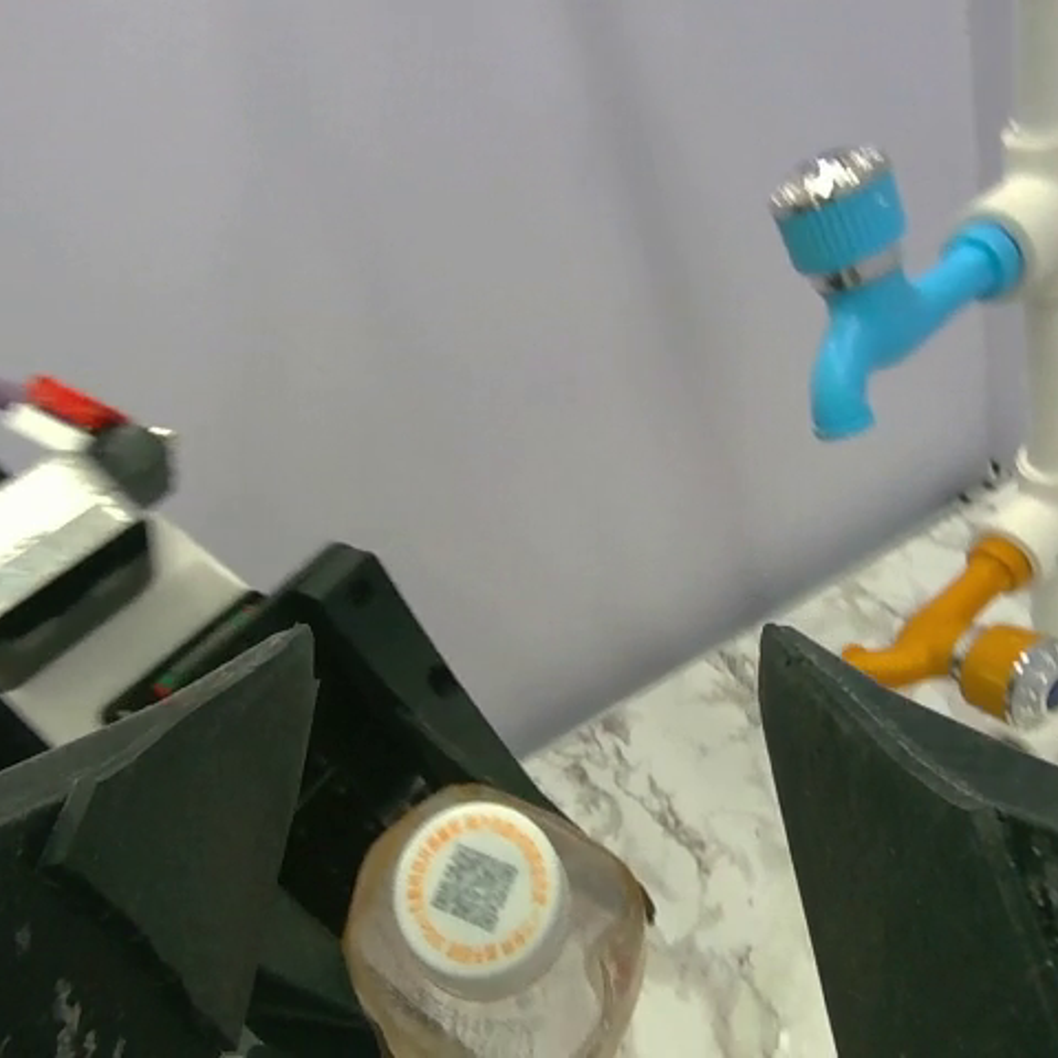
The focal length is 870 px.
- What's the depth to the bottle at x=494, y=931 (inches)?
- About 5.6 inches.
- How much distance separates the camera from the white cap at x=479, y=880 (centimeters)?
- The white cap at x=479, y=880 sits about 14.5 centimeters away.
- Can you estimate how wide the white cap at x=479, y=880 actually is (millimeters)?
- Around 28 millimeters across.
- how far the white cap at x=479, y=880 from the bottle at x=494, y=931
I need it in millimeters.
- That's roughly 8 millimeters.
